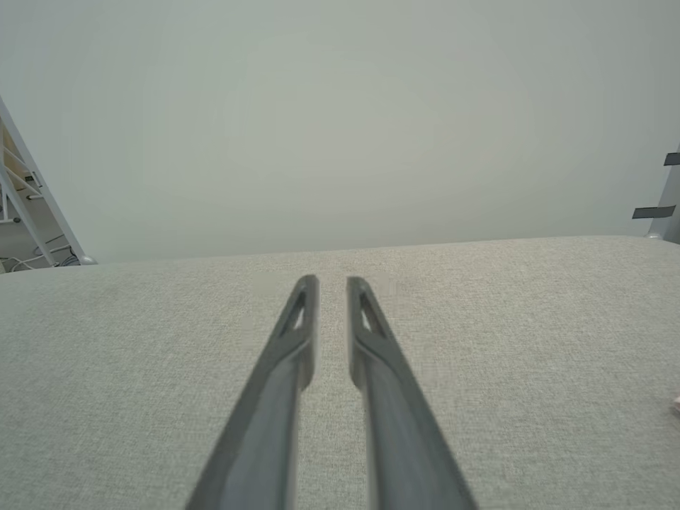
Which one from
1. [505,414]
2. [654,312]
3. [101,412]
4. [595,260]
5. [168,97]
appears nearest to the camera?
[505,414]

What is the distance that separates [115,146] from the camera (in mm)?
636

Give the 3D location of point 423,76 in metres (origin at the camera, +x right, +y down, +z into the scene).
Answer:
(0.126, -0.270, 0.527)

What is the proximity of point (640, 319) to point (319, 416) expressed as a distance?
10.71 inches

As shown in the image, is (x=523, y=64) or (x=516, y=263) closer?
(x=516, y=263)

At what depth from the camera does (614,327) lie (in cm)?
28.3

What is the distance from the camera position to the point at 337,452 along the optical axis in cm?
21.3

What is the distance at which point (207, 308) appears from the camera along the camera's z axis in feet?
1.149

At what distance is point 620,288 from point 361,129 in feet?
1.348

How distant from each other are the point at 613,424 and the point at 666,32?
1.821 ft

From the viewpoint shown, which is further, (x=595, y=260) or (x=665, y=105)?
(x=665, y=105)

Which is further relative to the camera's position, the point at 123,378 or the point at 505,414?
the point at 123,378

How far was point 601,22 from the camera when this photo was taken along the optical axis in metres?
0.470

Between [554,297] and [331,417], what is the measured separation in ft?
0.747

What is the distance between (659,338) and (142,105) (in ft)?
2.468

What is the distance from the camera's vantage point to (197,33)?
1.715 ft

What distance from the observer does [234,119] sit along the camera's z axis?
588 millimetres

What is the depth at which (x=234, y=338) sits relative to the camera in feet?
1.006

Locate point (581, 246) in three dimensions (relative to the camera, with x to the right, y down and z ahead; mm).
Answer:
(273, -9, 404)

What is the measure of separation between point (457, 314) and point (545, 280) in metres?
0.105

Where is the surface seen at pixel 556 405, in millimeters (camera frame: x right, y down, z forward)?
(139, 97, 228)

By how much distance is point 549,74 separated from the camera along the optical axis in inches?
20.07

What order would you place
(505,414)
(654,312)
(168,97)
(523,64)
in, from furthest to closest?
(168,97) → (523,64) → (654,312) → (505,414)
